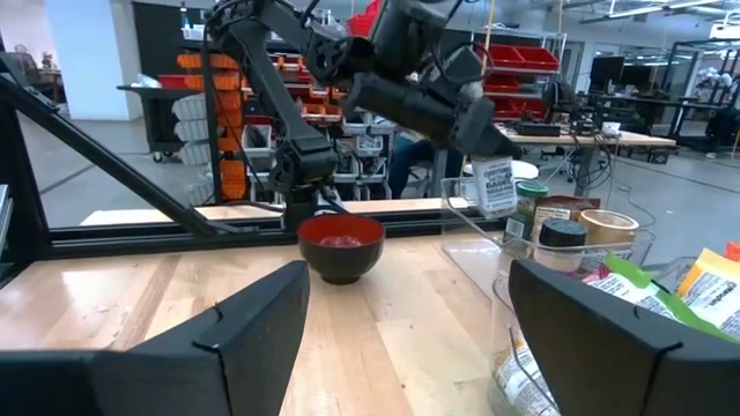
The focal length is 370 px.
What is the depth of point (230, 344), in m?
0.061
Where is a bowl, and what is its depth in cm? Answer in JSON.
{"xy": [340, 237], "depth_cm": 52.7}
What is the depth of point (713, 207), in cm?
354.7
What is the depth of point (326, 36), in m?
0.448
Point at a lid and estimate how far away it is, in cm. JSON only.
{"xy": [563, 231], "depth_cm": 38.3}
